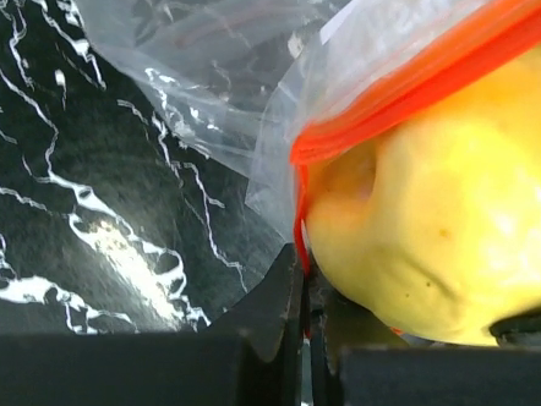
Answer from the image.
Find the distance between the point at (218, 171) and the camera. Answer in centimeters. Roughly 29.5 centimeters.
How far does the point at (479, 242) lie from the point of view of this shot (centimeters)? Roughly 7.1 centimeters.
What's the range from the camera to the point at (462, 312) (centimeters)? Roughly 7.8 centimeters.
